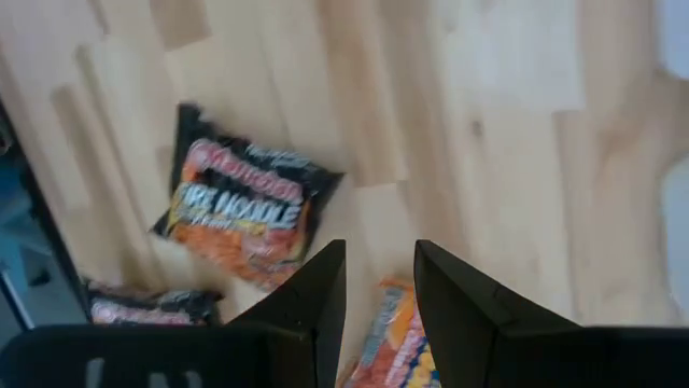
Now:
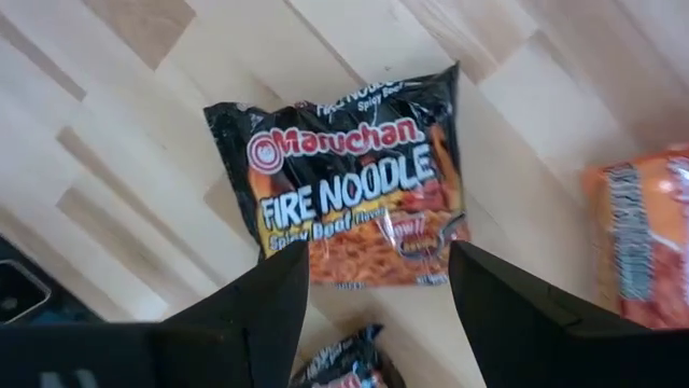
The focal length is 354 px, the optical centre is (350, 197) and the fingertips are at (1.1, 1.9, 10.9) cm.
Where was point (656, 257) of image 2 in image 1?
[383, 346]
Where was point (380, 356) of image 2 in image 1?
[212, 314]
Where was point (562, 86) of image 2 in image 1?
[403, 220]
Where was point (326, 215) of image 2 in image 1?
[216, 213]
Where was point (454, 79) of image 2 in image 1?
[338, 179]
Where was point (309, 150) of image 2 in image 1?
[227, 169]
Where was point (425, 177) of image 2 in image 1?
[285, 227]
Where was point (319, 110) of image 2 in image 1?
[248, 148]
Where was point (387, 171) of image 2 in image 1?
[266, 209]
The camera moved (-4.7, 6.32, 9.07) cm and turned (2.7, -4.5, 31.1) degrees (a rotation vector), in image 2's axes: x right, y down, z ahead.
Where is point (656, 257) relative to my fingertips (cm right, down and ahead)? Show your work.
Match in image 1: (383, 346)
Lens distortion: small
Without the rotation = (383, 346) rotated by (-2.7, 4.5, -31.1) degrees = (491, 320)
Parallax in x = 491 - 656 = -165 px
Pixels from centre = 491 - 350 = 141 px
Depth = (focal length * move right - pixels from centre * move ahead) / parallax = (354 * (-4.7) - 141 * 9.07) / (-165) = (-1663.8 - 1278.87) / (-165) = -2942.67 / (-165) = 17.8 cm
Right of the camera ≈ 15.6 cm
Down from the camera ≈ 3.1 cm
From the fingertips = (right, down, depth) - fingertips = (15.6, 3.1, 17.8) - (1.1, 1.9, 10.9) = (14.5, 1.2, 6.9) cm
Between the fingers? no
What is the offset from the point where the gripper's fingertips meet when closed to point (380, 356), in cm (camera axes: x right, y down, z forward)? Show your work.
Match in image 1: (212, 314)
Lens distortion: small
Without the rotation = (212, 314) rotated by (-2.7, 4.5, -31.1) degrees = (323, 377)
Parallax in x = 323 - 380 = -57 px
Pixels from centre = 323 - 350 = -27 px
Depth = (focal length * move right - pixels from centre * move ahead) / parallax = (354 * (-4.7) - (-27) * 9.07) / (-57) = (-1663.8 - (-244.89)) / (-57) = -1418.91 / (-57) = 24.9 cm
Right of the camera = (x - centre x) * depth / focal length = (380 - 350) * 24.9 / 354 = 2.1 cm
Down from the camera = (y - centre y) * depth / focal length = (356 - 197) * 24.9 / 354 = 11.2 cm
From the fingertips = (right, down, depth) - fingertips = (2.1, 11.2, 24.9) - (1.1, 1.9, 10.9) = (1.0, 9.3, 14.0) cm
Between the fingers? no
